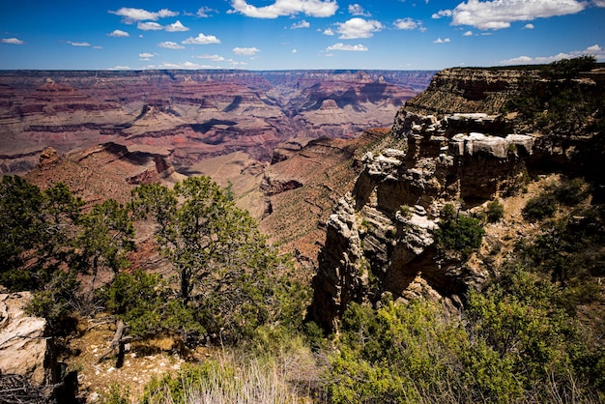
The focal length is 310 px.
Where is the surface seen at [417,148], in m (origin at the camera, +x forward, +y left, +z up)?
(19.80, -7.34, 3.44)

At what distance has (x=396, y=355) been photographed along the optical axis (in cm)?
1031

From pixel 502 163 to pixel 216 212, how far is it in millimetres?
15548

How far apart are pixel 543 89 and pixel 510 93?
22439mm

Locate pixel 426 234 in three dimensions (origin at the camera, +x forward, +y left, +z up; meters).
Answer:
(15.84, -6.37, -1.66)

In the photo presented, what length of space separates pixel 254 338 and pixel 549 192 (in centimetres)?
1742

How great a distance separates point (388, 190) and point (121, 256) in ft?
53.9

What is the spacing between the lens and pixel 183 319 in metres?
13.8

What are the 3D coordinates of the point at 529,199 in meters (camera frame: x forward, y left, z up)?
(17.06, -12.52, 0.13)

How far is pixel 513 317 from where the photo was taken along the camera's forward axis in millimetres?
9570

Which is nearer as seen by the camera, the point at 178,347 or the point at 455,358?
the point at 455,358

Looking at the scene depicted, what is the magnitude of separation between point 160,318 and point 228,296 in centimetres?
323

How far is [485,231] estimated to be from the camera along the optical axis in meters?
16.3

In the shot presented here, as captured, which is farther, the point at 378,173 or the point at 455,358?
the point at 378,173

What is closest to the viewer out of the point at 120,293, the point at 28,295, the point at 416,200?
the point at 28,295

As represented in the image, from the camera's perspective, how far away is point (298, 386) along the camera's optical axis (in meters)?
11.1

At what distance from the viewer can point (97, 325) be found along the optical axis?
571 inches

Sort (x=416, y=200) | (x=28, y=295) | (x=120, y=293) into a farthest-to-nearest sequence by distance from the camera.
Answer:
(x=416, y=200) > (x=120, y=293) > (x=28, y=295)

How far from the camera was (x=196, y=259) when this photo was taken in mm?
15344

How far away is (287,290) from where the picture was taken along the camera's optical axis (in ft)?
56.6

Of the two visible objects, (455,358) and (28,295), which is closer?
(455,358)

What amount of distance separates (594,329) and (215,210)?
54.5 ft

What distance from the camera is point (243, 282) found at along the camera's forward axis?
15.6 meters
